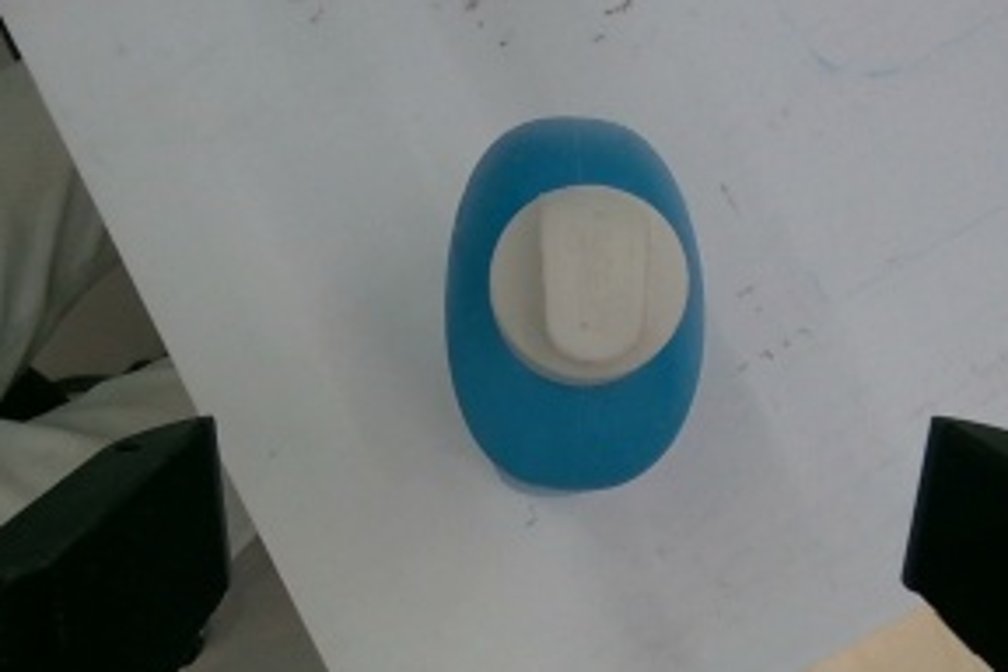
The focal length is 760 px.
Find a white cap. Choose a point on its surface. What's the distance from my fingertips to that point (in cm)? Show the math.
Where the fingertips would meet: pixel (556, 449), depth: about 11.2 cm
White cap: pixel (586, 257), depth: about 11.7 cm
Ahead = object depth - fingertip depth = 11.7 - 11.2 = 0.5 cm
Right of the fingertips: about 0.5 cm
Down from the fingertips: about -2.9 cm
Distance = sqrt(ahead^2 + right^2 + down^2) = sqrt(0.5^2 + 0.5^2 + (-2.9)^2) = 3.0 cm
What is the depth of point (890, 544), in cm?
30.5
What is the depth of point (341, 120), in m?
0.326
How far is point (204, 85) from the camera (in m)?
0.329
